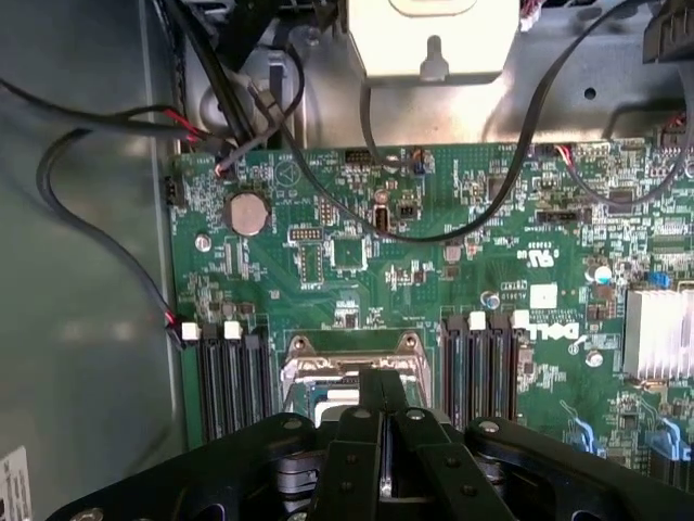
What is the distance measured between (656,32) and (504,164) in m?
0.074

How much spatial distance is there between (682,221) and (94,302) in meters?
0.266

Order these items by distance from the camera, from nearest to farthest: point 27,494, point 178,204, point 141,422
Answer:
point 27,494
point 141,422
point 178,204

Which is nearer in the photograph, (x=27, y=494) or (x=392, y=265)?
(x=27, y=494)

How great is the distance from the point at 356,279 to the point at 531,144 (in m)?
0.107

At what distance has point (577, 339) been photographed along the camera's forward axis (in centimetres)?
21.6

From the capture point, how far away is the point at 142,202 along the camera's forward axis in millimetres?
195

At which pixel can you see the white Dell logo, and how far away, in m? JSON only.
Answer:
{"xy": [564, 331], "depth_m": 0.216}

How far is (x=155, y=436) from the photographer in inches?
7.94

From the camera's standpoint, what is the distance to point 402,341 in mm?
218

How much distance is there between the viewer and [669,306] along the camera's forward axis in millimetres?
202

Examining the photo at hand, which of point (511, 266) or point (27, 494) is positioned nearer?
point (27, 494)

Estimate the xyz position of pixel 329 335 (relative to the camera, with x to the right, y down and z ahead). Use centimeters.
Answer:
(-0.9, 3.6, 22.0)

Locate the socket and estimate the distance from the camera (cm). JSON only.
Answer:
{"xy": [337, 366], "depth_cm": 21.6}

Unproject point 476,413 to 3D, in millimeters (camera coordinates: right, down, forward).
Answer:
(67, 76, 220)

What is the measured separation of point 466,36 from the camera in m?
0.122

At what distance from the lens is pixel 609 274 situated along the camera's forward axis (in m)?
0.202

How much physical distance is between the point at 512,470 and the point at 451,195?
5.48 inches

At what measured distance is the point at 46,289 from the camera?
13.3 centimetres

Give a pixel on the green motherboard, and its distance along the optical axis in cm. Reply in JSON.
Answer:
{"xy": [434, 271], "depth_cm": 21.4}
